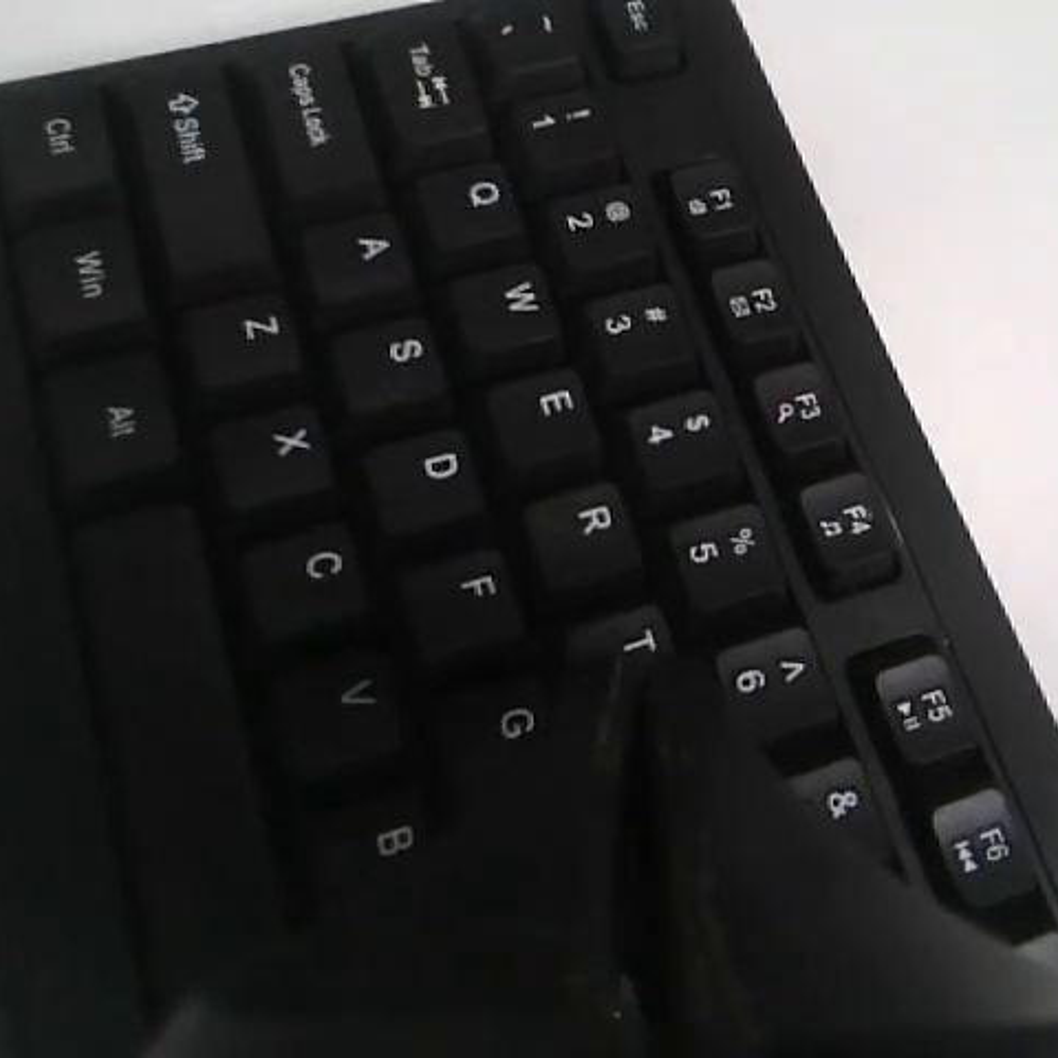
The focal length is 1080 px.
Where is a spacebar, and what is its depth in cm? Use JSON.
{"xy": [195, 836], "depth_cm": 13.6}
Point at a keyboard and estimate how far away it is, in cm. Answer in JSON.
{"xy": [395, 369], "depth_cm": 15.9}
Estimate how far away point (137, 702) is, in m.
0.14
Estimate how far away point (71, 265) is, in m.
0.16
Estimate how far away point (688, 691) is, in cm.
10.4
